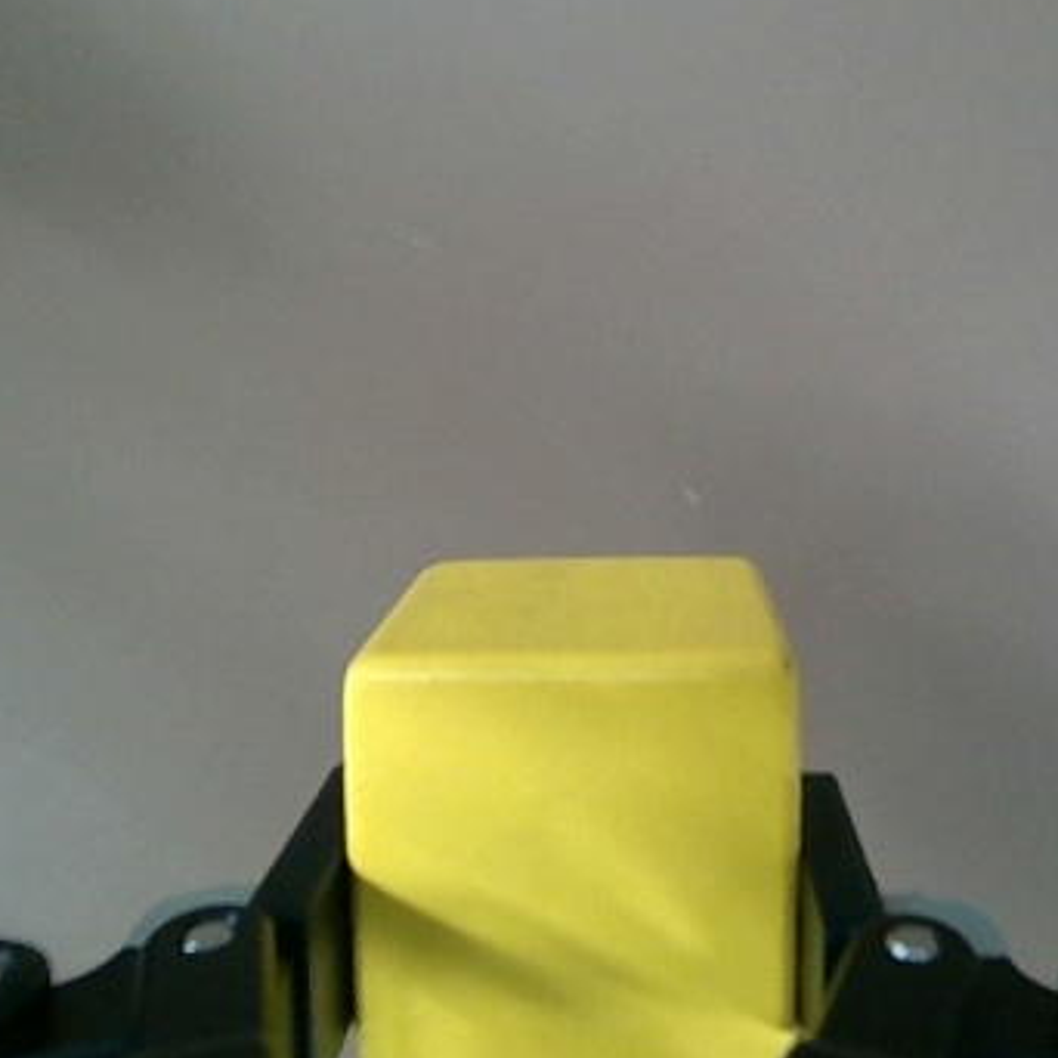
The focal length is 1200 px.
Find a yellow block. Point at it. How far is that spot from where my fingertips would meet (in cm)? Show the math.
Where the fingertips would meet: pixel (594, 836), depth ~ 16.4 cm
Yellow block: pixel (573, 753), depth ~ 13.0 cm
Ahead = object depth - fingertip depth = 13.0 - 16.4 = -3.4 cm
Right of the fingertips ~ 0.0 cm
Down from the fingertips ~ -2.2 cm
Total distance = sqrt(ahead**2 + right**2 + down**2) = sqrt((-3.4)**2 + 0.0**2 + (-2.2)**2) = 4.0 cm
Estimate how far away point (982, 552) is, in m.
0.49
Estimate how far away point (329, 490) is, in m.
0.50
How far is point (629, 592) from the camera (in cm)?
16.1
